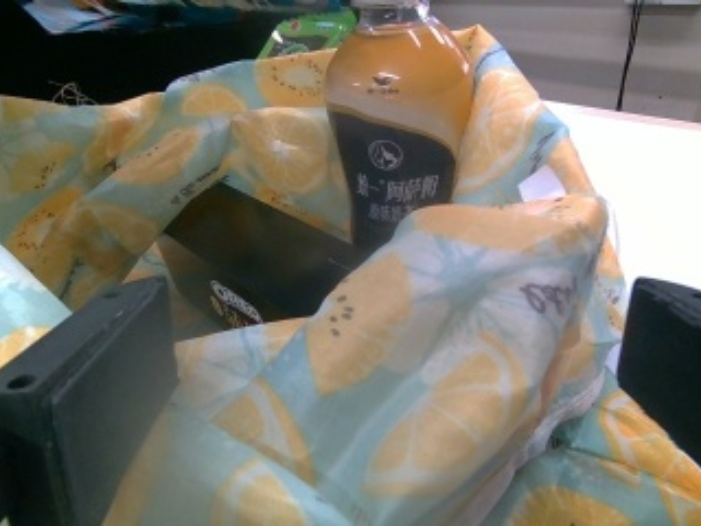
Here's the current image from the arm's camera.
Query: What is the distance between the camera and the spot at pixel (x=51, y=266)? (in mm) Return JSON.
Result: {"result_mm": 218}
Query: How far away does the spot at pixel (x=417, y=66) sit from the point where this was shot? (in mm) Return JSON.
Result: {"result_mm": 171}
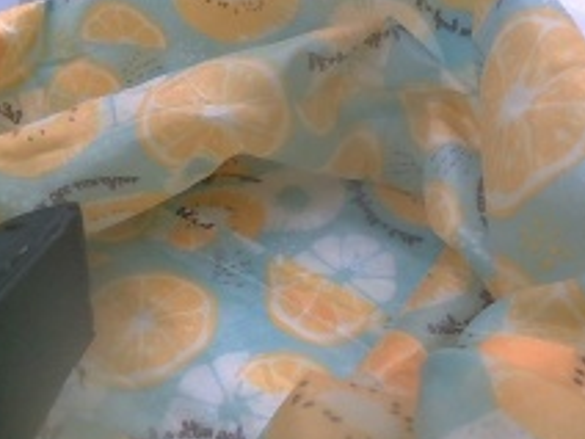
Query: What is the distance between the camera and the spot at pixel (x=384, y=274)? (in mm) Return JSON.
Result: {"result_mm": 216}
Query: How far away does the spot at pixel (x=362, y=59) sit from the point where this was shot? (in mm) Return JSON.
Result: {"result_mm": 204}
